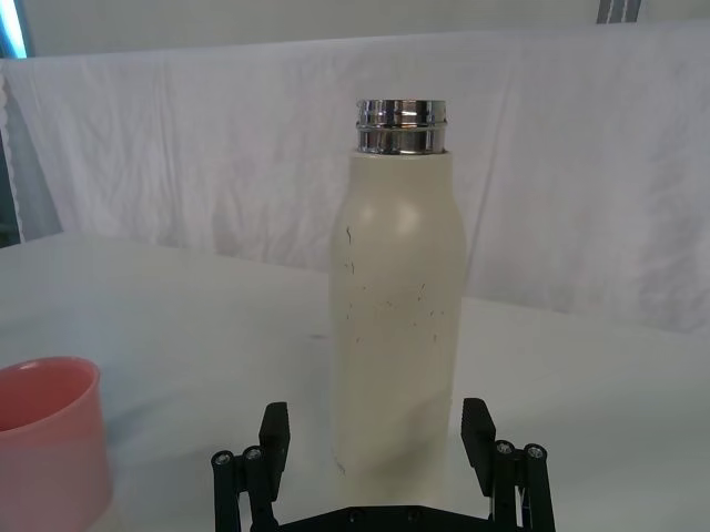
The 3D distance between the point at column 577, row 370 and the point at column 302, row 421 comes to 24.9cm.
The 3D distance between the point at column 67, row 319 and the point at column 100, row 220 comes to 44.6cm.
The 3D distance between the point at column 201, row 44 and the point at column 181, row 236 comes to 40.9cm.
